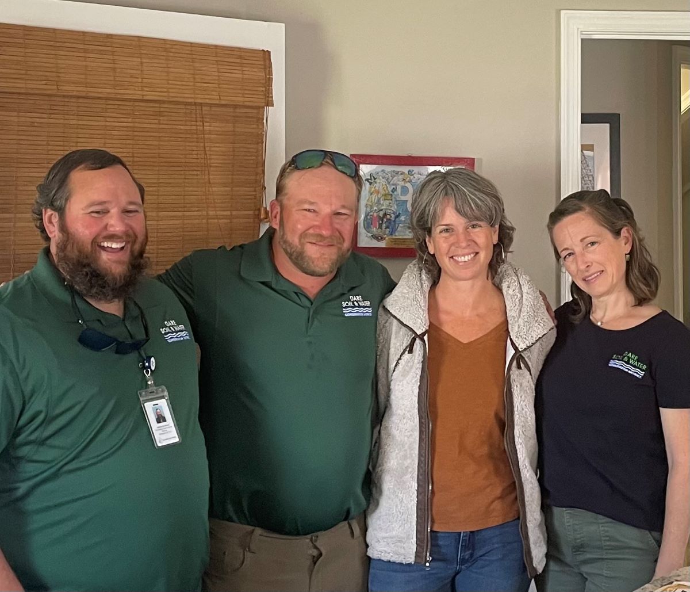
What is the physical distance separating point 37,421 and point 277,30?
1655 millimetres

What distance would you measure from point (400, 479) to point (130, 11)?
68.4 inches

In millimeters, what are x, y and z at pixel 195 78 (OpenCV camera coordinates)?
(-510, -739, 2480)

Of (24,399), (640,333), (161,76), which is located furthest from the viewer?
(161,76)

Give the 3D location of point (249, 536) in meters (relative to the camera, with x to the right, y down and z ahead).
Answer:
(-0.26, 0.66, 1.99)

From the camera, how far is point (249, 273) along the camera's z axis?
6.88ft

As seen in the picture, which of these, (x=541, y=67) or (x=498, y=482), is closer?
(x=498, y=482)

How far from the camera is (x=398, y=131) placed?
2.76m

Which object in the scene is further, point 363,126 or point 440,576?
point 363,126

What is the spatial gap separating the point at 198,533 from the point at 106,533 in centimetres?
24

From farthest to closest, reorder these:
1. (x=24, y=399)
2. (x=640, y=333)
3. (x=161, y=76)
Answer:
(x=161, y=76), (x=640, y=333), (x=24, y=399)

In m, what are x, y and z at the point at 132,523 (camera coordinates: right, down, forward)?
(-0.48, 0.51, 1.63)

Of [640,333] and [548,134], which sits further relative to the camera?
[548,134]

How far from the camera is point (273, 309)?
6.75 feet

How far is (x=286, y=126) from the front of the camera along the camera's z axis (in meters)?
2.67

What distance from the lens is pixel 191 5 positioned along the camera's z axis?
2539mm

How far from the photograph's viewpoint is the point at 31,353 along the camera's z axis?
5.03ft

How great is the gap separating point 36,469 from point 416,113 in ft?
6.10

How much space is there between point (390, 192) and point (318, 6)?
732mm

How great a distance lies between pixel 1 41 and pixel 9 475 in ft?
4.59

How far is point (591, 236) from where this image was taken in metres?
2.07

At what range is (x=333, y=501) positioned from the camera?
6.62ft

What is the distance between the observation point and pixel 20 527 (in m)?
1.57
